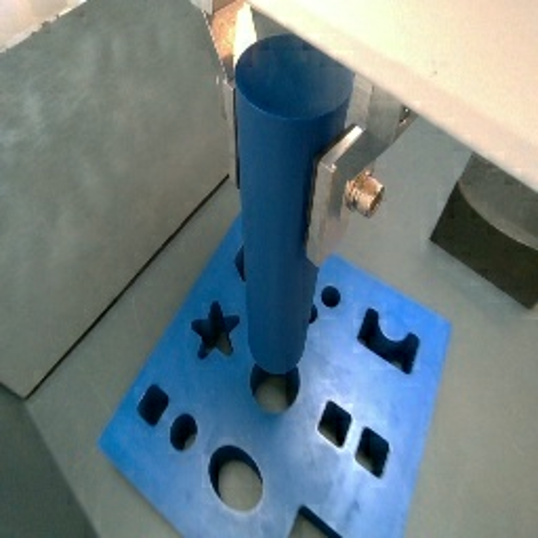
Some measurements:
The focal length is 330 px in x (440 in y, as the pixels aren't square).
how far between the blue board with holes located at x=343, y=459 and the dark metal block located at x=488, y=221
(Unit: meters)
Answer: 0.24 m.
